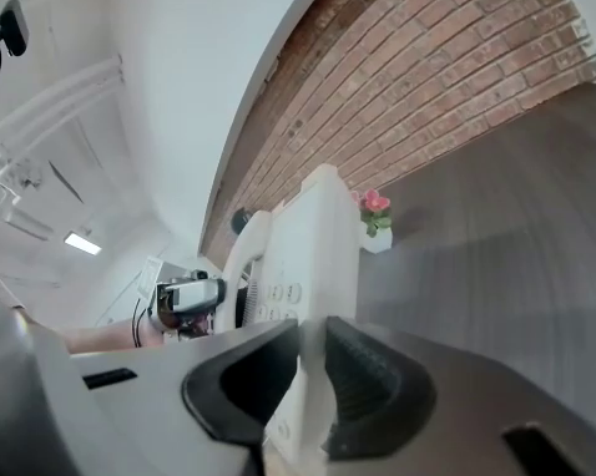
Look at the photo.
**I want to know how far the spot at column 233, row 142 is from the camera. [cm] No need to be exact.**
Approximately 95 cm.

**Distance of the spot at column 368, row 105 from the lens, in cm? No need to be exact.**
Approximately 53 cm.

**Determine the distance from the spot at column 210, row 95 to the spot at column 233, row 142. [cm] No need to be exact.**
Approximately 29 cm.

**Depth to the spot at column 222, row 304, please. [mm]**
Approximately 169 mm.

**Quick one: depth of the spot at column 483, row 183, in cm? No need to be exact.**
Approximately 29 cm.

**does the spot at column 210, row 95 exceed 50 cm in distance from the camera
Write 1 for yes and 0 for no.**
1

